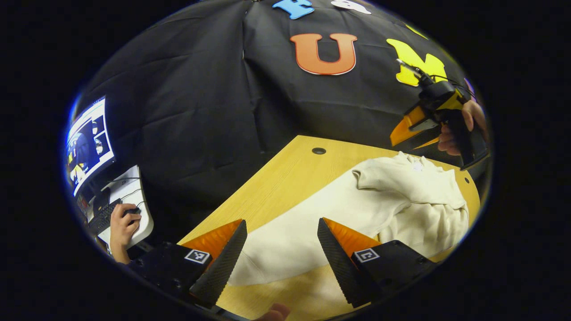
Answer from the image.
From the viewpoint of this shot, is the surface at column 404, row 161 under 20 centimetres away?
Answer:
No.
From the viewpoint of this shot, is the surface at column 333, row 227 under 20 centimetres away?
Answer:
Yes.
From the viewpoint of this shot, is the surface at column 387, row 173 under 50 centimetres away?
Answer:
Yes.
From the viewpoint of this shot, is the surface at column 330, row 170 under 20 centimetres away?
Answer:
No.
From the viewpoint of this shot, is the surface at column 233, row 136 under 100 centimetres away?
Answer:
Yes.
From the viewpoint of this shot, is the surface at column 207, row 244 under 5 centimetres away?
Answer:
No.
